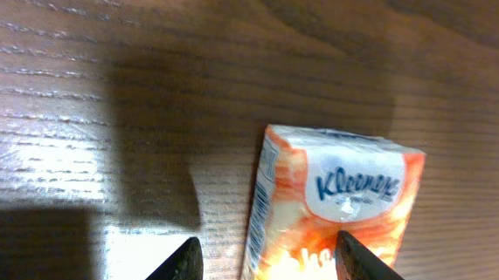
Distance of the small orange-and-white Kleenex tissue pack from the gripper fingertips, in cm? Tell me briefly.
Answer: roughly 3.7 cm
